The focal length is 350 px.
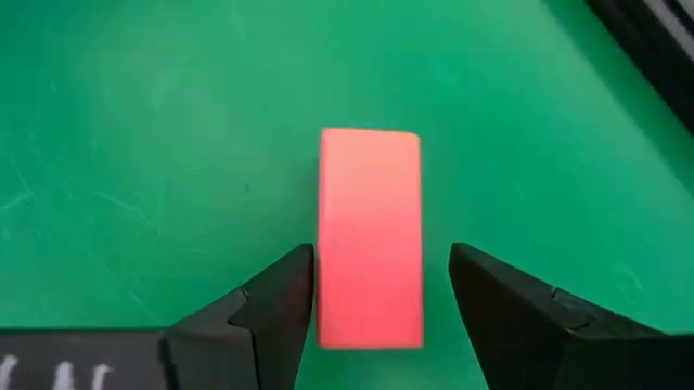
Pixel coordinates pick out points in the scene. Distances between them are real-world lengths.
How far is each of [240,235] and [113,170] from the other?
0.151ft

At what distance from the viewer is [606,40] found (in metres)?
0.14

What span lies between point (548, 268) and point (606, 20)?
0.11m

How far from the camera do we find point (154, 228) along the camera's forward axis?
11.1 cm

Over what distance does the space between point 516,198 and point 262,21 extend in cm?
11.3

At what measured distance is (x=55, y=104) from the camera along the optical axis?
0.376ft

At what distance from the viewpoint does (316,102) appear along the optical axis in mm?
125

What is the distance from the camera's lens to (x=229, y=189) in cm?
11.6

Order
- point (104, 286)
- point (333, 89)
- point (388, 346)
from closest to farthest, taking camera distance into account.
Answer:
point (388, 346) → point (104, 286) → point (333, 89)

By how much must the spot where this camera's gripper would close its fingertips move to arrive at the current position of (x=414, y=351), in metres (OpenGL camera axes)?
(0.011, -0.032, -0.004)

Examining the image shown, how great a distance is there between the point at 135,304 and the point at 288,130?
0.240 feet

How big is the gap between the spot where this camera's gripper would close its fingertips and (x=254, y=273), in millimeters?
41

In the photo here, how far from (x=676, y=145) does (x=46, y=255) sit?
228 millimetres

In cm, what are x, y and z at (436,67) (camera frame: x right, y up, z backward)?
(3.3, 4.9, -13.3)

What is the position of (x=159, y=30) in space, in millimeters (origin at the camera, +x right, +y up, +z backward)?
(-67, 59, -123)

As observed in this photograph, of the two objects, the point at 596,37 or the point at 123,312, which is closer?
the point at 123,312

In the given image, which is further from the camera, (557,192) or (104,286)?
(557,192)

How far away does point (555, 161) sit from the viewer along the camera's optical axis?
132mm

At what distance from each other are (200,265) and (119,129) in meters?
0.05

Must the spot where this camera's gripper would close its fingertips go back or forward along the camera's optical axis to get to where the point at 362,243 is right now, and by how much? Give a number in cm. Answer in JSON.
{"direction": "back", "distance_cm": 1.9}

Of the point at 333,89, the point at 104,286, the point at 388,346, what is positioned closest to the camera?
the point at 388,346

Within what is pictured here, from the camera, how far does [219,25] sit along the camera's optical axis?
12.6 cm

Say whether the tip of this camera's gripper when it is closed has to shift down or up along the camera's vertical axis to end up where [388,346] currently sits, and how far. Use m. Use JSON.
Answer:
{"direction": "down", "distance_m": 0.018}

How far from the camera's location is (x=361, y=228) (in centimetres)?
9.1

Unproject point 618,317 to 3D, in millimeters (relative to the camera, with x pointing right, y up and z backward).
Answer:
(48, -21, -62)

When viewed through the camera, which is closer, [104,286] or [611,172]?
[104,286]

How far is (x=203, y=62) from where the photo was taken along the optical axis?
12.3 cm
